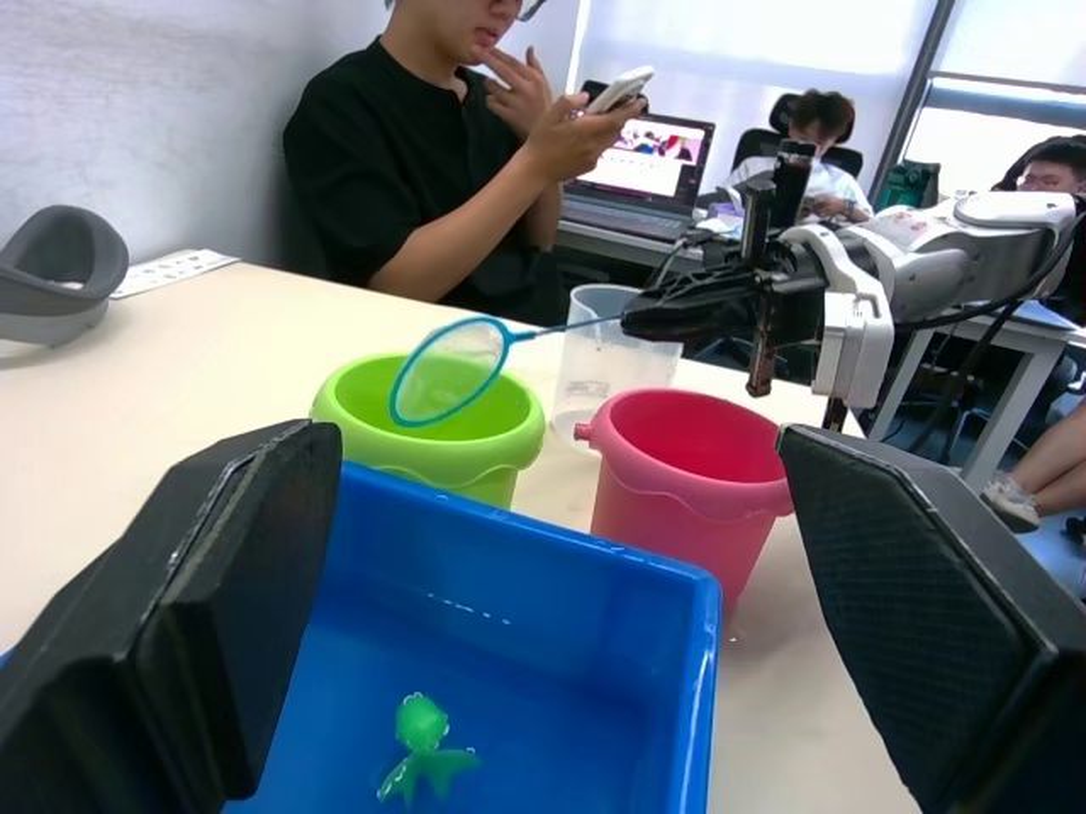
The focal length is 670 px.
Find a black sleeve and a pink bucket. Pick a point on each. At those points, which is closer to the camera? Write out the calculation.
Black sleeve: pixel (357, 202), depth ≈ 88.8 cm
Pink bucket: pixel (691, 490), depth ≈ 31.5 cm
Compare the depths: 31.5 < 88.8
Answer: pink bucket
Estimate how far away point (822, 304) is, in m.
0.33
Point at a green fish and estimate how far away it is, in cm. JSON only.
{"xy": [419, 719], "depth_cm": 25.0}
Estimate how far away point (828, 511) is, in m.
0.09
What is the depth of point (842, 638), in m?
0.08
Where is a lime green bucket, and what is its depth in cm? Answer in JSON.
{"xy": [472, 453], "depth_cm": 32.3}
